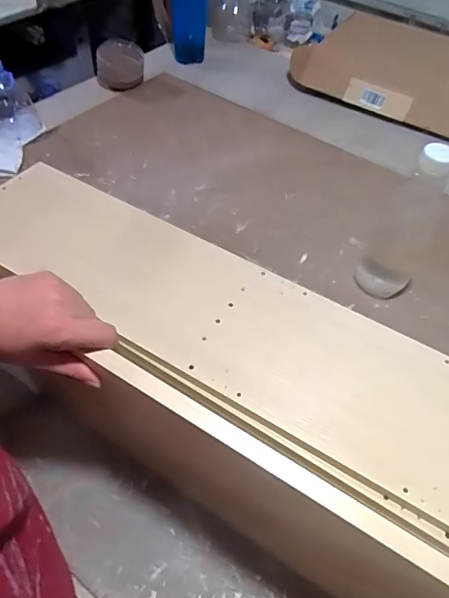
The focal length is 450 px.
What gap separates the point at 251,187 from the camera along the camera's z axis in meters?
0.810

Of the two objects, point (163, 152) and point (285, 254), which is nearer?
point (285, 254)

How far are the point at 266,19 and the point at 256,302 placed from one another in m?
1.087

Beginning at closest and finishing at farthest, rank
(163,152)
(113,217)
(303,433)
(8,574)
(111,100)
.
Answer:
(8,574)
(303,433)
(113,217)
(163,152)
(111,100)

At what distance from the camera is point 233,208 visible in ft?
2.594

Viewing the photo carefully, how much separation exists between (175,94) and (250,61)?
295 millimetres

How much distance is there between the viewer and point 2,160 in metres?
0.821

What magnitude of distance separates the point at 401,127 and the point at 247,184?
439mm

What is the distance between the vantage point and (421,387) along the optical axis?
0.531 meters

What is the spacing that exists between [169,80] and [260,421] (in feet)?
3.037

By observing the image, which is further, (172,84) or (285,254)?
(172,84)

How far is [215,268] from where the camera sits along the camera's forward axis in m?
0.647

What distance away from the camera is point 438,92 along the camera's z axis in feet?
3.176

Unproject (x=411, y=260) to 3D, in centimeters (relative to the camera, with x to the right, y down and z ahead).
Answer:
(28.0, -5.8, 67.5)

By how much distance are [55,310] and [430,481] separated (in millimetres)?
399

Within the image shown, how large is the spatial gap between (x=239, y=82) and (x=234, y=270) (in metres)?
0.753

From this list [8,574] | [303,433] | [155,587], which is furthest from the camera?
[303,433]

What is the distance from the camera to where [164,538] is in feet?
1.489

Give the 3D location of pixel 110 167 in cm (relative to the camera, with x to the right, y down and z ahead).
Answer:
(-21.7, -25.0, 85.6)

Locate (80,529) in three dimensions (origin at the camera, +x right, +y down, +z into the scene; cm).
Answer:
(-14.6, 23.3, 45.6)

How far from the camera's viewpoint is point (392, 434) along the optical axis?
489 millimetres

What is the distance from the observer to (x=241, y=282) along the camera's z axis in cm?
62.4

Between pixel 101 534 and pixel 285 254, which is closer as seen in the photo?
pixel 101 534
